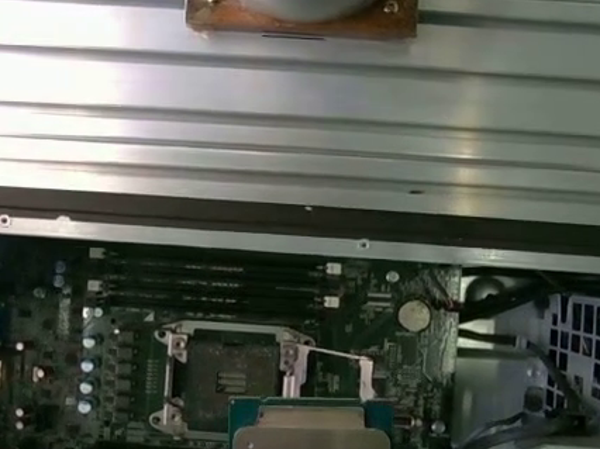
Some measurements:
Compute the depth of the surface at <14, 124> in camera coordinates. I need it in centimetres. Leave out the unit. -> 38.3
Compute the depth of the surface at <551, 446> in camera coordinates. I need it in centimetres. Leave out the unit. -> 27.8
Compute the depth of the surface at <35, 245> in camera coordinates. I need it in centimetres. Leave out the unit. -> 35.2
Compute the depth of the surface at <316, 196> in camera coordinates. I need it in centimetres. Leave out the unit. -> 38.8
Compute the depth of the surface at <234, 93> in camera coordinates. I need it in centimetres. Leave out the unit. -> 39.1
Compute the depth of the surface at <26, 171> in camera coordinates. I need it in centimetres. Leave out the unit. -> 38.1
